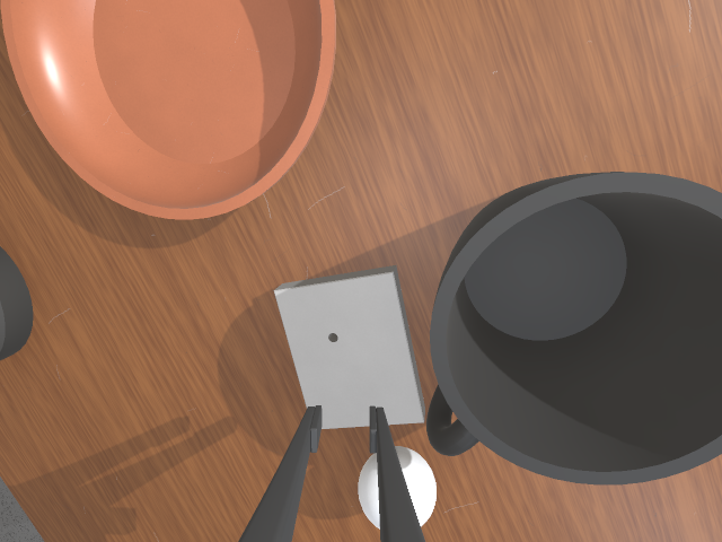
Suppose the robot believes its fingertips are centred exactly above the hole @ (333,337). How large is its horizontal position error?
Around 19 mm.
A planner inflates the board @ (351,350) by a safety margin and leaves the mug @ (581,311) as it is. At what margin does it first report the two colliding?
Around 16 mm.
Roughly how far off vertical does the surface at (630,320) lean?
Around 8 deg.
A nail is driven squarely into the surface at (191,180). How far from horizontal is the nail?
Around 53 deg.
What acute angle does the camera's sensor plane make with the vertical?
Around 70 deg.
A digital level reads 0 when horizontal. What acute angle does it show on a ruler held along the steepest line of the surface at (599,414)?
Around 85 deg.
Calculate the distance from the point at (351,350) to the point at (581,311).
Around 107 mm.
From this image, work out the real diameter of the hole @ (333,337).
Around 5 mm.
